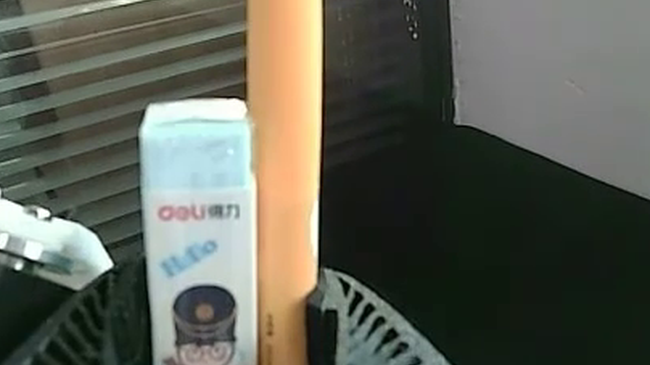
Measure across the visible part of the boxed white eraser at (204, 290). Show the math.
True span ≈ 1.7 cm
Endpoints: (148, 293), (254, 289)
Span in pixels = sqrt((254 - 148)^2 + (293 - 289)^2) = 106 px
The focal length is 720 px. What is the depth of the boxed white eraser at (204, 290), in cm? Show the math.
Distance from the camera = focal length * true span / span in pixels = 720 * 1.7 / 106 = 11.5 cm
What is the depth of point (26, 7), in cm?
60.5
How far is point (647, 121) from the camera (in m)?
0.607
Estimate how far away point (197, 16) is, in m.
0.674
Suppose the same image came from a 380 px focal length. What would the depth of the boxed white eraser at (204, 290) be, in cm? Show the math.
Distance from the camera = focal length * true span / span in pixels = 380 * 1.7 / 106 = 6.1 cm
